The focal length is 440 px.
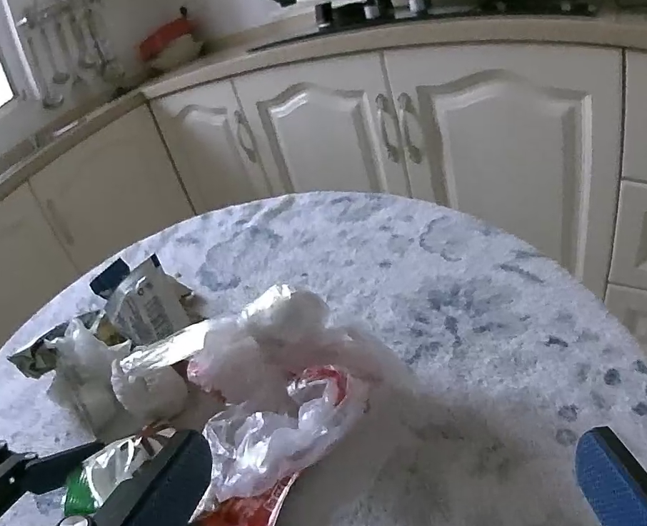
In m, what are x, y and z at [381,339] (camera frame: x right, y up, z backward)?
(0.030, -0.040, -0.228)

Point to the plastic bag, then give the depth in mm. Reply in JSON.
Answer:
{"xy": [285, 427], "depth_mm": 162}

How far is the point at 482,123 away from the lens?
0.68 m

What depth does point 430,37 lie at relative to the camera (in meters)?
0.63

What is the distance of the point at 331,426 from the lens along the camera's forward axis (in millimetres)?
160

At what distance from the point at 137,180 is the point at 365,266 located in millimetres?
1128

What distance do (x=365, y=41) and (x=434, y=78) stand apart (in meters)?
0.14

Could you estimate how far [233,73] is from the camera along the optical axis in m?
0.93

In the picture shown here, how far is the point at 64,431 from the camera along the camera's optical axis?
243mm

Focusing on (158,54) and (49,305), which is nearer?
(49,305)

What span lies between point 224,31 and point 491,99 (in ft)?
4.53

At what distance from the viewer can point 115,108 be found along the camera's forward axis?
111.2cm

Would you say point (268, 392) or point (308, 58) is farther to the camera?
point (308, 58)

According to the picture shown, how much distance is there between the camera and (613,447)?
0.08 m

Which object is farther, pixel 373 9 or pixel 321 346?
pixel 373 9

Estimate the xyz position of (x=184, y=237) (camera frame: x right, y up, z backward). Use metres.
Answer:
(-0.130, 0.025, -0.397)

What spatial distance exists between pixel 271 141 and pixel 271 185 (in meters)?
0.13

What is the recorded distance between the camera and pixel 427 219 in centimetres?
30.4
